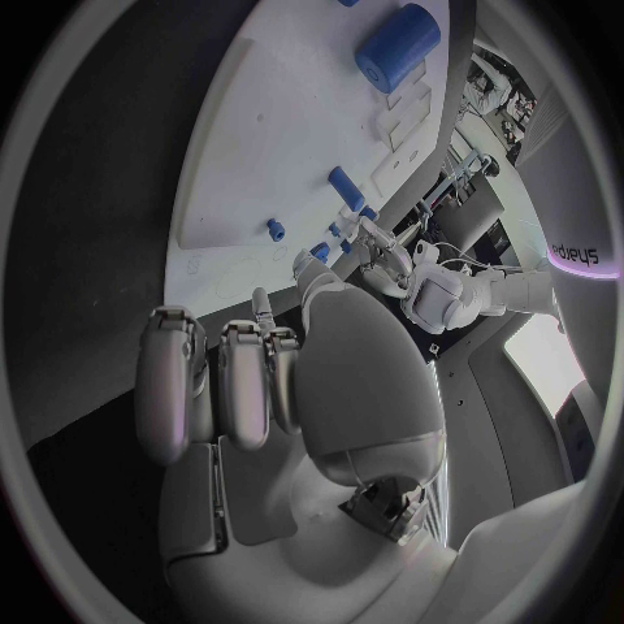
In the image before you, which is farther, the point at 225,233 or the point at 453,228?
the point at 453,228

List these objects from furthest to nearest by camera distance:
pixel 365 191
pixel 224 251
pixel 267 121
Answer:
pixel 365 191, pixel 224 251, pixel 267 121

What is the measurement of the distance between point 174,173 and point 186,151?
0.044ft

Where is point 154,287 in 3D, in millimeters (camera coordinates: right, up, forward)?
(-138, 17, 120)

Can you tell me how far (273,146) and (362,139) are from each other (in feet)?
0.353

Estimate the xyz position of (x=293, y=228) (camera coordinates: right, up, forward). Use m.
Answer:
(-0.016, 0.074, 0.185)

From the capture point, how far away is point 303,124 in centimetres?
8.8

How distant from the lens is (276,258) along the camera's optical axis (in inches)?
9.03

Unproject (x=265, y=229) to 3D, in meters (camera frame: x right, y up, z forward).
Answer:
(-0.038, 0.060, 0.149)

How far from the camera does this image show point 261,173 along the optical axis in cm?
10.0

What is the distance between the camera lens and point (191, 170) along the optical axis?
0.073 meters

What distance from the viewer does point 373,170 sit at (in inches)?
8.25

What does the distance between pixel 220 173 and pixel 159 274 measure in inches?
3.69

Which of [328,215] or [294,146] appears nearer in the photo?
[294,146]

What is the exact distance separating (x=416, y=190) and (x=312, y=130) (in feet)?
1.716

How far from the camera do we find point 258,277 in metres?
0.234

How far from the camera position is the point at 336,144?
12.1cm

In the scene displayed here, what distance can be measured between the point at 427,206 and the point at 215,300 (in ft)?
4.976

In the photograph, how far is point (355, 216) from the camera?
27.4 cm

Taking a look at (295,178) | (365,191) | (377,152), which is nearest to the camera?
(295,178)

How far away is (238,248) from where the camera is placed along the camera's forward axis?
162 millimetres

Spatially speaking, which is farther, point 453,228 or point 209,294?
point 453,228

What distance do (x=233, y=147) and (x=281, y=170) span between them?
0.043 metres
